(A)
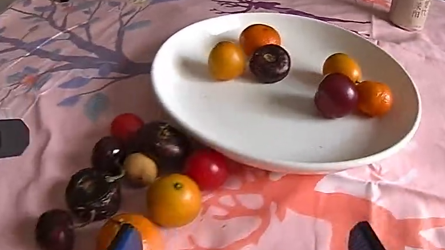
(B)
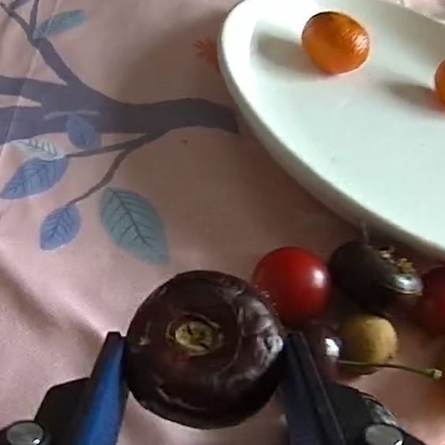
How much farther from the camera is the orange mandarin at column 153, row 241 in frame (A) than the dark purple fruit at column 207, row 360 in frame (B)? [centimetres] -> 8.5 centimeters.
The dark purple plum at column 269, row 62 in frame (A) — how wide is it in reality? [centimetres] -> Approximately 4.2 centimeters.
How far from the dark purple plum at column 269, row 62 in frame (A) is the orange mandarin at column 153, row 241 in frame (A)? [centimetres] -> Approximately 21.4 centimeters.
